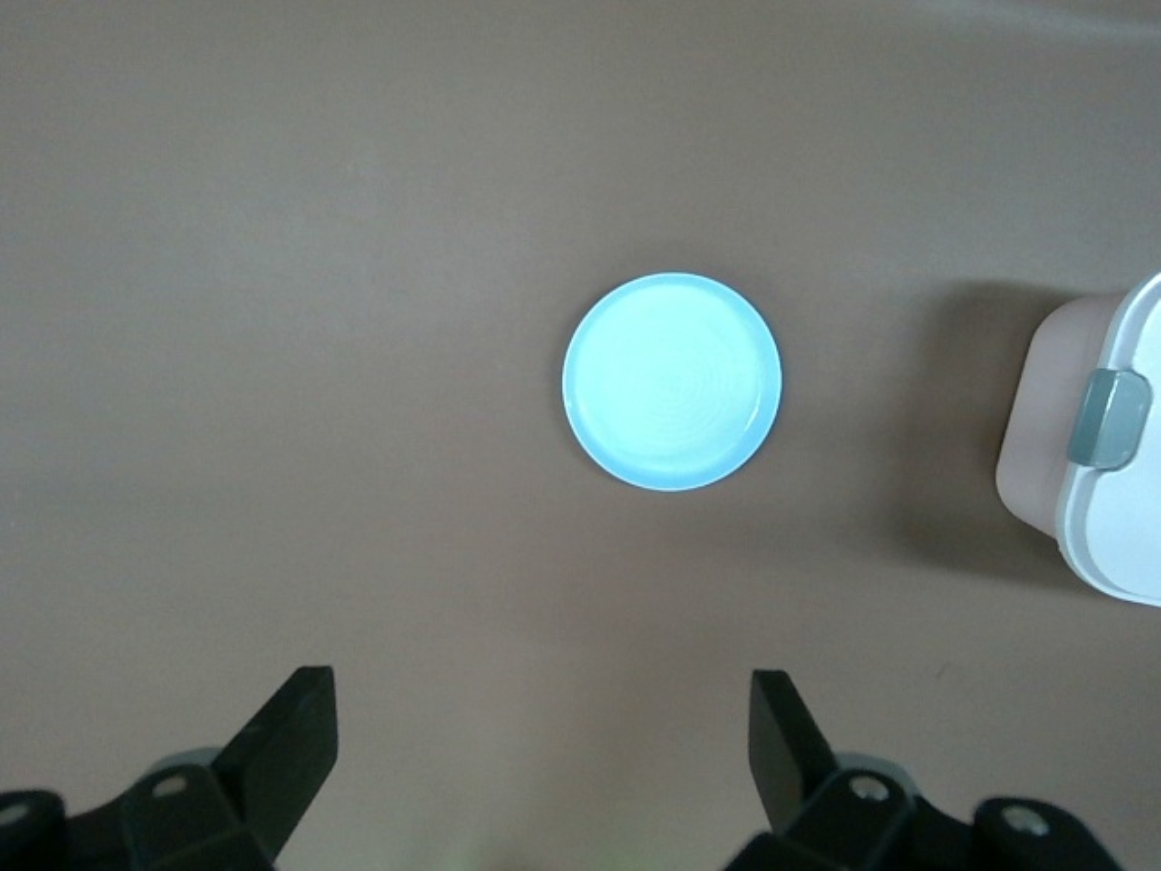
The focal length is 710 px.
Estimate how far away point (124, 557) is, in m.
0.659
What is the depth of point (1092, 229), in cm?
58.5
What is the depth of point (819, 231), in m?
0.592
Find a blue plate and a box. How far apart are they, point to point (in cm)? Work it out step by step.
Blue plate: at (670, 381), depth ≈ 61.1 cm
Box: at (1125, 527), depth ≈ 47.0 cm
Gap in the image plane ≈ 31.1 cm
Depth gap = 61.1 - 47.0 = 14.1 cm
Distance = sqrt(gap in the image plane^2 + depth gap^2) = sqrt(31.1^2 + 14.1^2) = 34.1 cm
